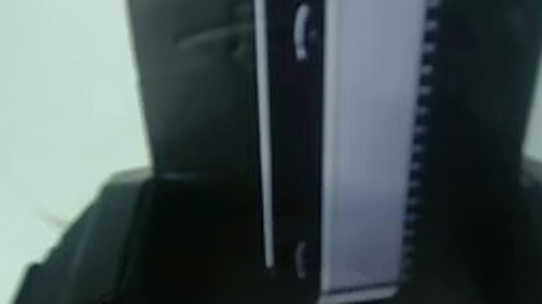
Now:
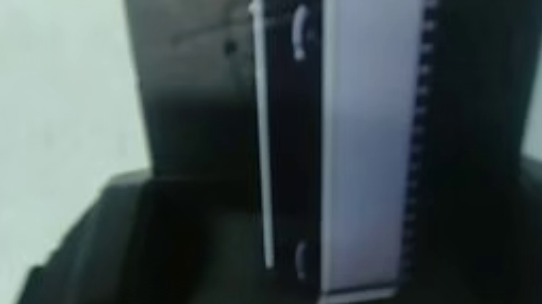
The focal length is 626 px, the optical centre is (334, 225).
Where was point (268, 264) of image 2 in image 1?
moved
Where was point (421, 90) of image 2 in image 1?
moved
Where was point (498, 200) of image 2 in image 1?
on the gripper
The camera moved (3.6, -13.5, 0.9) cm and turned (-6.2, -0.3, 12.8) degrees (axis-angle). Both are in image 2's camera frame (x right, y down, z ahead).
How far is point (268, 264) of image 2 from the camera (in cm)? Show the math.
Same point in image 1: it moved, so can't triangulate
Estimated depth ≈ 9.9 cm
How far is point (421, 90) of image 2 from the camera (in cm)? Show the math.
Same point in image 1: it moved, so can't triangulate
Estimated depth ≈ 8.5 cm
